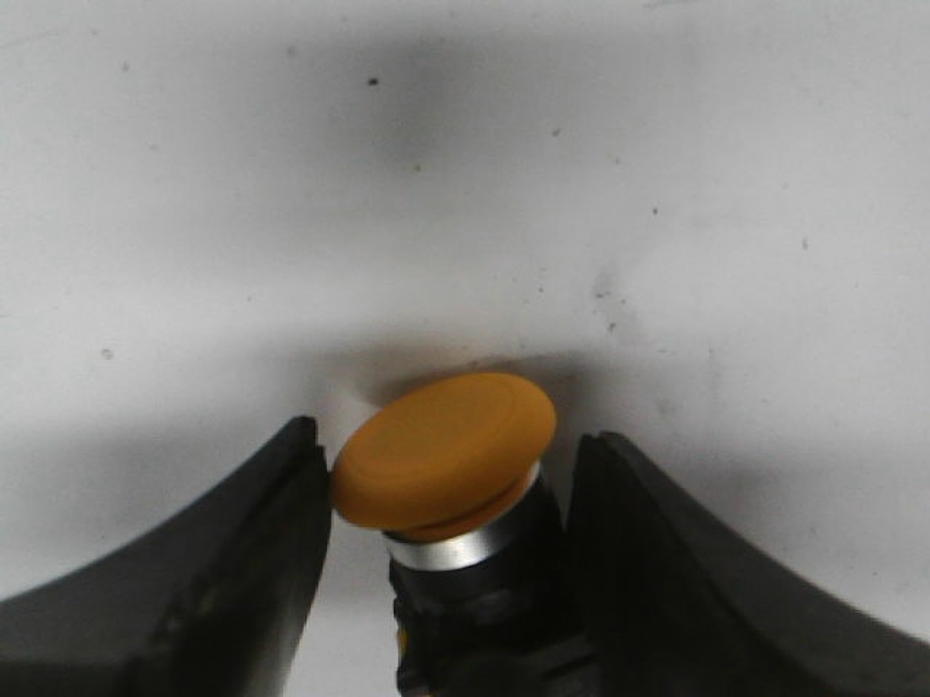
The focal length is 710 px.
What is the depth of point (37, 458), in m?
0.127
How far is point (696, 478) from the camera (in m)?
0.143
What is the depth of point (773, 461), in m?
0.144
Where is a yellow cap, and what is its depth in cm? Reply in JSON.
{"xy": [443, 458], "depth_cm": 11.1}
